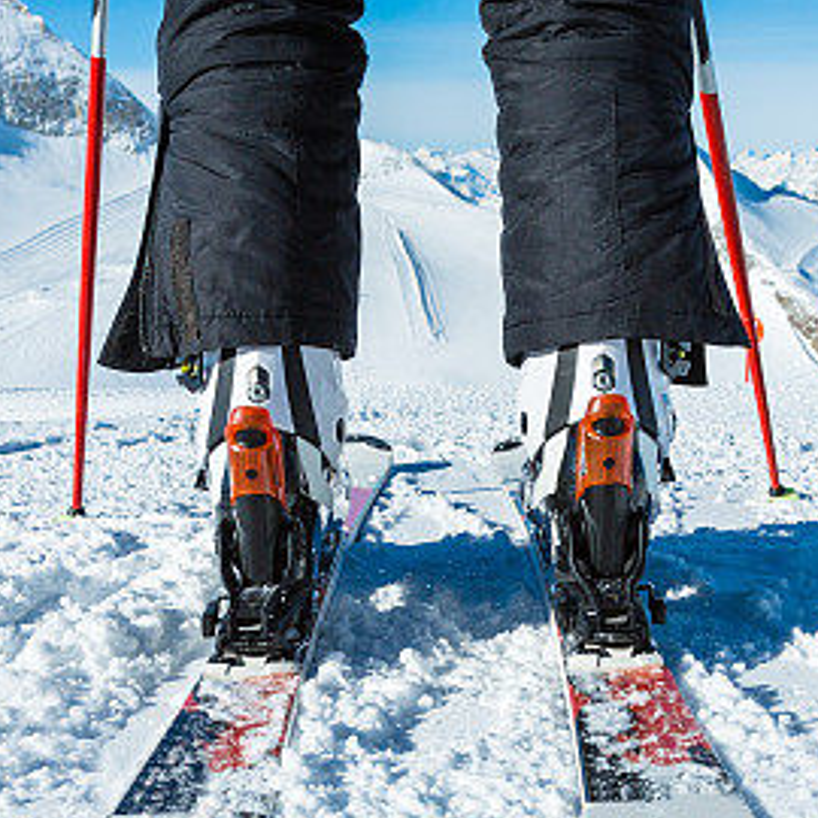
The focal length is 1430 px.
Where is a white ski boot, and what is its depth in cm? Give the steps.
Pixel: (598, 483)
Edges: (592, 343), (604, 649)
Span in the image = √((604 - 592)² + (649 - 343)²) = 306 px
Actual span ≈ 26.6 cm
Depth = focal length × actual span / span in the image = 1430 × 26.6 / 306 = 124.3 cm
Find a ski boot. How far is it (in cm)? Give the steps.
Pixel: (271, 495)
Edges: (259, 658), (280, 349)
Span in the image = √((280 - 259)² + (658 - 349)²) = 310 px
Actual span ≈ 27.0 cm
Depth = focal length × actual span / span in the image = 1430 × 27.0 / 310 = 124.5 cm
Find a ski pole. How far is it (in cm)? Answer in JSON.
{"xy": [719, 137], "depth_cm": 171.1}
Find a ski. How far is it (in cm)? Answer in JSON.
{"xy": [201, 792], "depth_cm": 98.6}
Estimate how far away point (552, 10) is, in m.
1.273
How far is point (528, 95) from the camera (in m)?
1.288
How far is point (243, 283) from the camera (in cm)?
123.8
